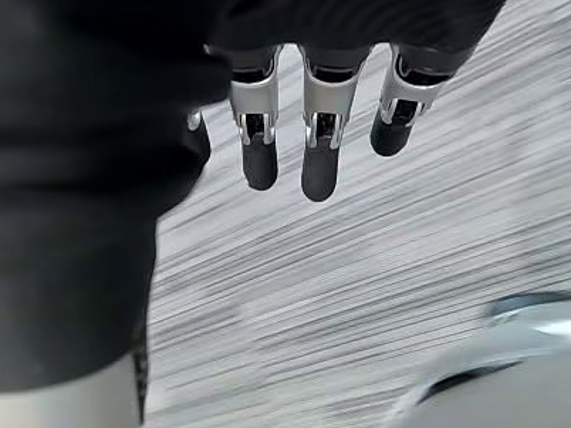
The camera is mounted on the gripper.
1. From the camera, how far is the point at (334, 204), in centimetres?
Approximately 61.6 centimetres
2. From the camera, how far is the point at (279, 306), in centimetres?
Approximately 66.0 centimetres
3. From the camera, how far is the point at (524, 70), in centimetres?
Approximately 49.8 centimetres
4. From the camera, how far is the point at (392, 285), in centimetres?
Approximately 57.6 centimetres
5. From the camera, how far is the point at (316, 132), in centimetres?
Approximately 15.2 centimetres
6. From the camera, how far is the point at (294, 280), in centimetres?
Approximately 64.8 centimetres
